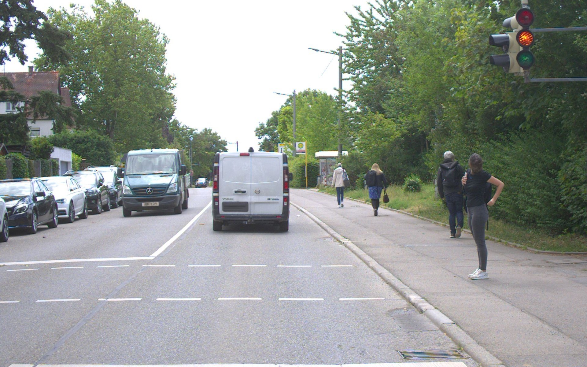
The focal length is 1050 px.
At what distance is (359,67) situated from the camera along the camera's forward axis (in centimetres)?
6384

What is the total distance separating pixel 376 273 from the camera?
15.3 m

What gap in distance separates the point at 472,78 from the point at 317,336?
14725mm

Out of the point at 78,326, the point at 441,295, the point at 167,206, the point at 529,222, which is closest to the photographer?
the point at 78,326

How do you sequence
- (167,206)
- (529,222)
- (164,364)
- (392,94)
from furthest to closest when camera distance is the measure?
1. (392,94)
2. (167,206)
3. (529,222)
4. (164,364)

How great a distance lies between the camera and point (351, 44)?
217 feet

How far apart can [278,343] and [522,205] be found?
14.9 metres

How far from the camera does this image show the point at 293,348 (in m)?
8.96

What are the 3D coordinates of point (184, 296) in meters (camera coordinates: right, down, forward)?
(-1.28, 1.39, 12.54)

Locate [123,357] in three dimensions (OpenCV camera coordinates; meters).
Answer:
(-1.36, 1.44, 8.53)

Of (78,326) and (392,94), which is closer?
(78,326)

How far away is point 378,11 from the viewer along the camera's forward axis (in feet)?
208

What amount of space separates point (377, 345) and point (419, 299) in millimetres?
2881

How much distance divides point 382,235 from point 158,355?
1483 centimetres

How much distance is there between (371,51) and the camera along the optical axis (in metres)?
64.7

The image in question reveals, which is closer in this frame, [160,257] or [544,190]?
[160,257]

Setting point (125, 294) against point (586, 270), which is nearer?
point (125, 294)

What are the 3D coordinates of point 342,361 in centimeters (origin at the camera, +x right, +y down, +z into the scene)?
(41, 144, 838)

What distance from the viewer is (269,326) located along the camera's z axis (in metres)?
10.2

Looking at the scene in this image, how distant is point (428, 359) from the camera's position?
8.52m

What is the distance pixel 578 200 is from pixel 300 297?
847 cm

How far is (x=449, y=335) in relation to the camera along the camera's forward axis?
9.49m

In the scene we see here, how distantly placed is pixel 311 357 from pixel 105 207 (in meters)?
31.3
